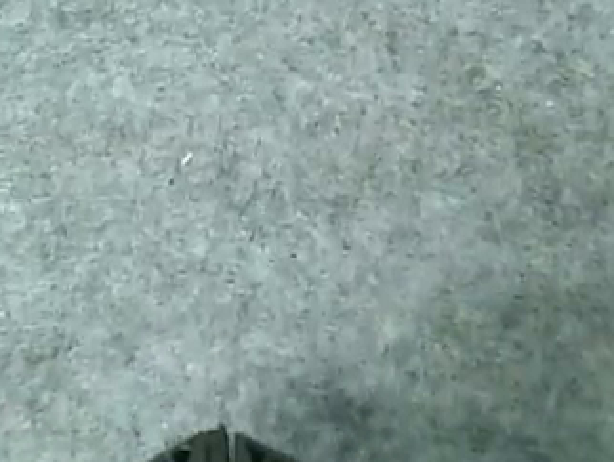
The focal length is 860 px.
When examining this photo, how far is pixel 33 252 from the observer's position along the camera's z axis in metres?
0.176

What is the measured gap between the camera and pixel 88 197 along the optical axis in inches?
7.10

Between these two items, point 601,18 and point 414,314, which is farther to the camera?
point 601,18

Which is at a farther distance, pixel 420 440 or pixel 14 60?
pixel 14 60

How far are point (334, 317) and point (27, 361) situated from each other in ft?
0.200

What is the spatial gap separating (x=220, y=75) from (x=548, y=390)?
0.095m

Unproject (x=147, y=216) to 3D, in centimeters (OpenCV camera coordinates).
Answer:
(-3.3, -0.3, 17.8)

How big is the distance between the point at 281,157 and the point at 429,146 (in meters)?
0.031

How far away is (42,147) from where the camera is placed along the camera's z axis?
7.30 inches

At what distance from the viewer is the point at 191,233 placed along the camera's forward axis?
176 mm

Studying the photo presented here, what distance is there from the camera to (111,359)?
0.544ft

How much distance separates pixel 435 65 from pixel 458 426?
78mm

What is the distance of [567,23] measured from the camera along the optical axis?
0.192 metres

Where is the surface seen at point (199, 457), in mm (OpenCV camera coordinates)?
(-15, 32, 117)

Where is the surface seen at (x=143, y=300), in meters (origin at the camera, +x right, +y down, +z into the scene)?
(-0.033, 0.014, 0.171)

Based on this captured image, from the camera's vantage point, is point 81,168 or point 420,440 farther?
point 81,168

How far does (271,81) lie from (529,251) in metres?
0.066

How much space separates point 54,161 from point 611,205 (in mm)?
115

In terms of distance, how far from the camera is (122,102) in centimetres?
18.9

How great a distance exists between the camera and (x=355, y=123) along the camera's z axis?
0.606 feet

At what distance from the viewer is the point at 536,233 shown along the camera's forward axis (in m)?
0.173
